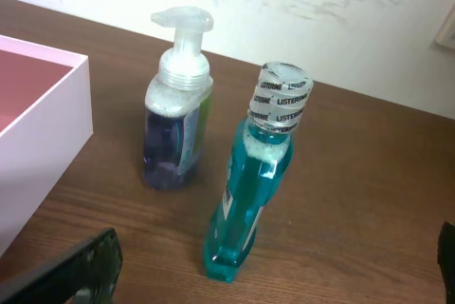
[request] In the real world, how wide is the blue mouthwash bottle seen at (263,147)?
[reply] 3.6 cm
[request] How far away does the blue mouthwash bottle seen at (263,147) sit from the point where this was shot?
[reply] 18.5 cm
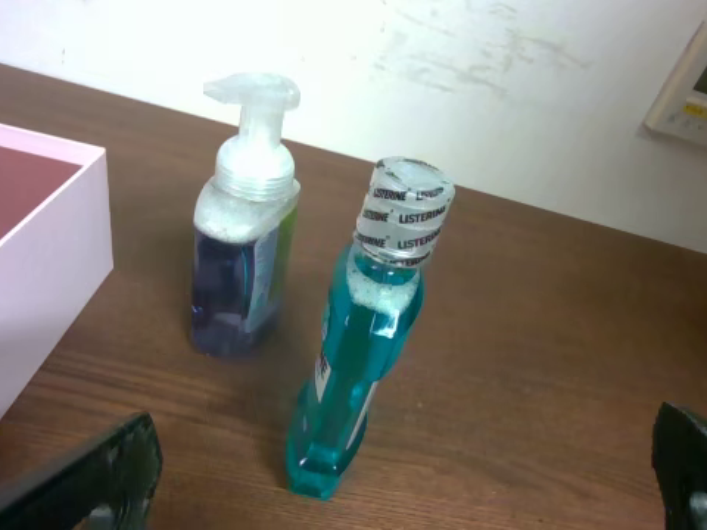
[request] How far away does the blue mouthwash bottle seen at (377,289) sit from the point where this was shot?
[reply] 18.5 cm
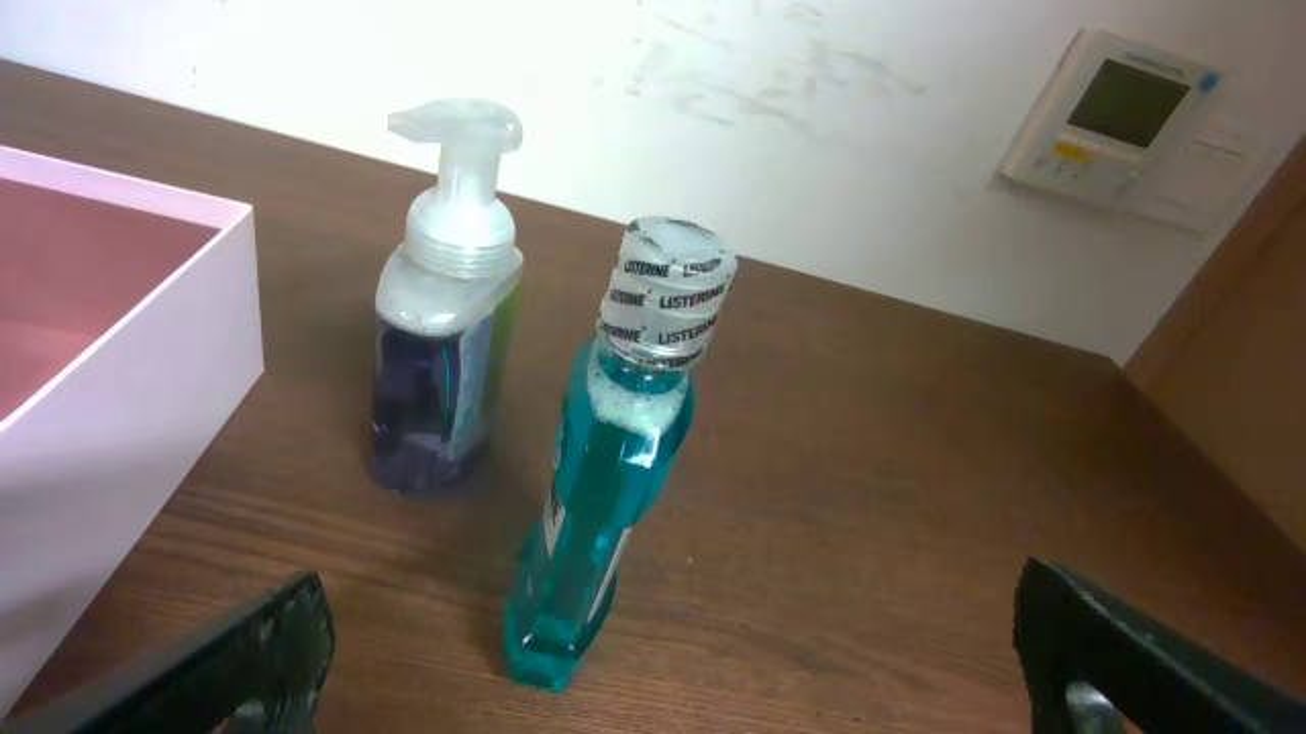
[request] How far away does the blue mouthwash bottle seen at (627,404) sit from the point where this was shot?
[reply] 18.5 cm
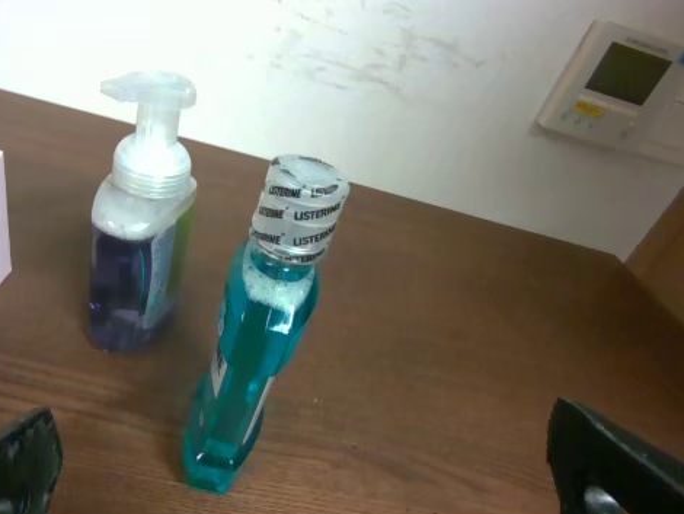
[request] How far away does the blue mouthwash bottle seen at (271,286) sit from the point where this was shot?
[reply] 18.5 cm
